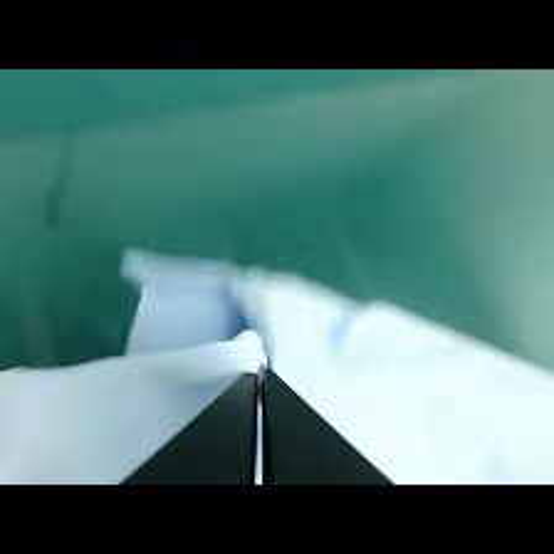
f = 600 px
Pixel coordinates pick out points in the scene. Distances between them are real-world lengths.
**Question:** What's the spatial distance between the point at (33, 117) and the point at (159, 233)? Tell me briefly.
**Answer:** Somewhere around 0.136 m.

**Question:** I'm checking: the point at (33, 117) further than 0.95 m from the camera?
**Answer:** No

**Question:** How far is the point at (159, 233) from where the picture was taken? Tell me briefly.
**Answer:** Maybe 0.445 m.

